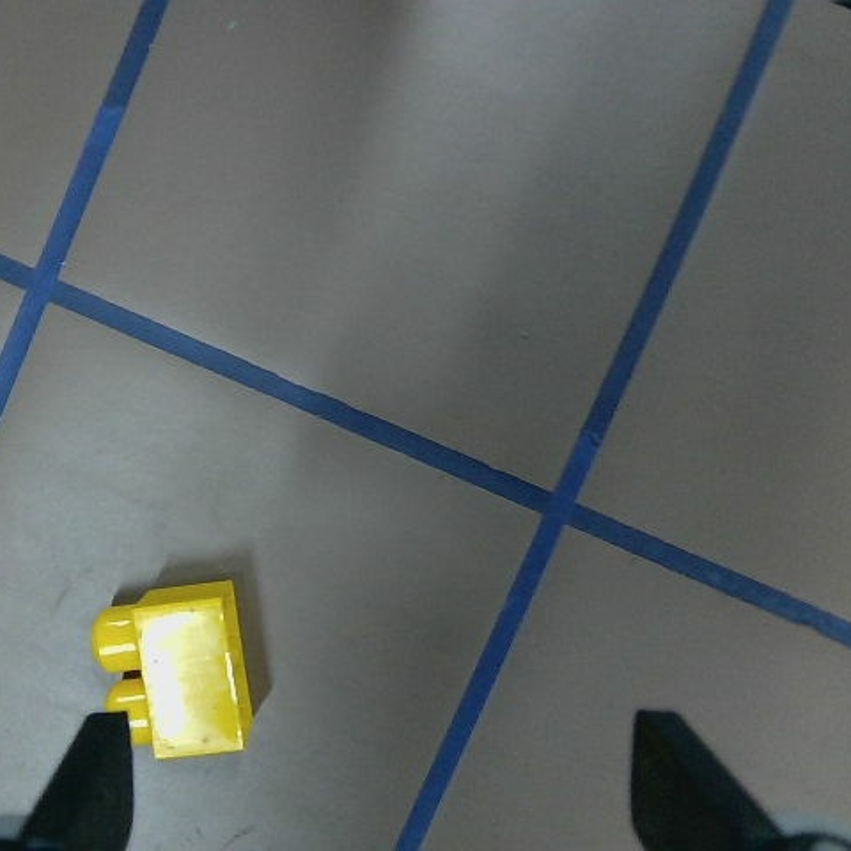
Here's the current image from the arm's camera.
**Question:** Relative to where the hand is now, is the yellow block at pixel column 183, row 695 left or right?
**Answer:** Left.

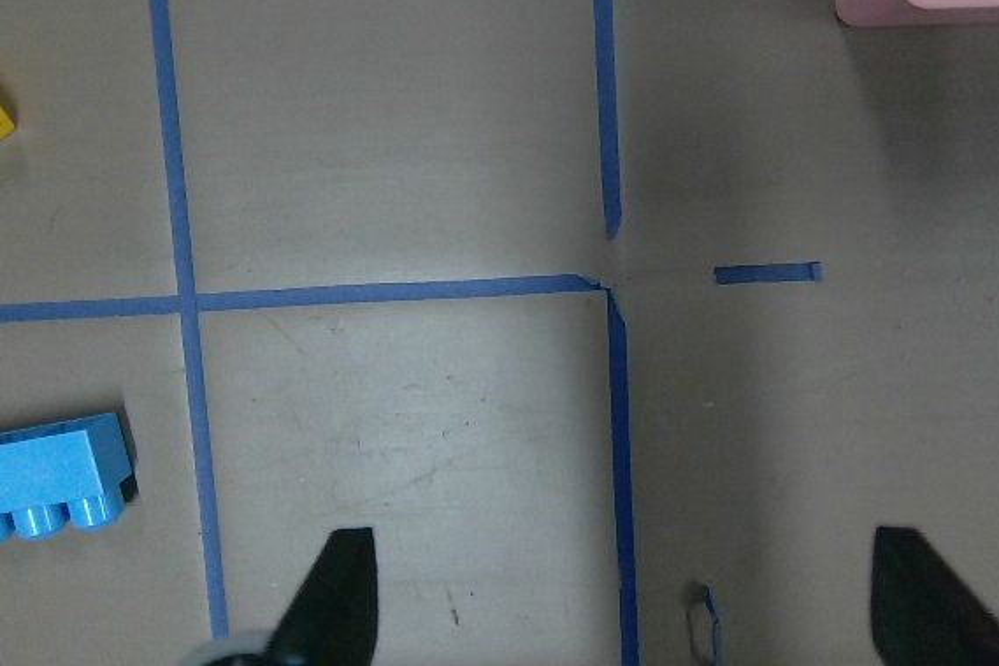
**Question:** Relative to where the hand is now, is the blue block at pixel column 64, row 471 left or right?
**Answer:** Left.

